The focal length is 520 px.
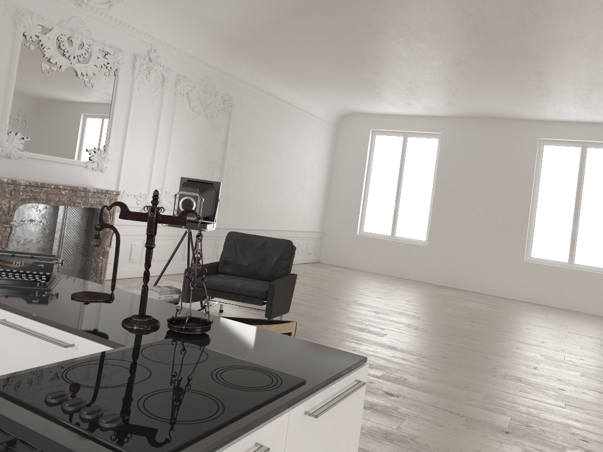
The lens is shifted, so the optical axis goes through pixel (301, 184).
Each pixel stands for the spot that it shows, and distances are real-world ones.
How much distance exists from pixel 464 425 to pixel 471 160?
28.6 feet

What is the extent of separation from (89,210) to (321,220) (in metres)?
7.17

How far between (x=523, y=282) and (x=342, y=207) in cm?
443

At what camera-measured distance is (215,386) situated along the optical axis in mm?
1337

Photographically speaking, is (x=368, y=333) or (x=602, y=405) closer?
(x=602, y=405)

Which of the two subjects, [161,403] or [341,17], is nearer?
[161,403]

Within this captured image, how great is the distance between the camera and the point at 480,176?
1152 centimetres

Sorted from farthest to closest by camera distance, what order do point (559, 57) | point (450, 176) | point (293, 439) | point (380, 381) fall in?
point (450, 176) → point (559, 57) → point (380, 381) → point (293, 439)

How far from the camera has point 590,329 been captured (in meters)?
8.46

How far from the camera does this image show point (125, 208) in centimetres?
187

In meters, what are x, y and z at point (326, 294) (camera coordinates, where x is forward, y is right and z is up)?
(8.37, 0.40, -1.77)

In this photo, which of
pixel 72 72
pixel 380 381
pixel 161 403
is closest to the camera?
pixel 161 403

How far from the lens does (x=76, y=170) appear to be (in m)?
6.53

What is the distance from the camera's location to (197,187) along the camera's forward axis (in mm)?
6198

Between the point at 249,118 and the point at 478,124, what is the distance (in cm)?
529

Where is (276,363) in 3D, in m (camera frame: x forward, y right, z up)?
(1.62, -0.08, -0.56)

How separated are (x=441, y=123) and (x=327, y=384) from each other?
11150mm

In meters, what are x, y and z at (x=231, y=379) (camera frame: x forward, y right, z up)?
(1.40, -0.19, -0.53)

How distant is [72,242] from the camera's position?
21.5ft

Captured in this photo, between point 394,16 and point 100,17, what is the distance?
369 centimetres

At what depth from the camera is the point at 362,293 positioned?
354 inches

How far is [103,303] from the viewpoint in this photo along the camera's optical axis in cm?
208

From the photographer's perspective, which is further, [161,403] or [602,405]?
[602,405]
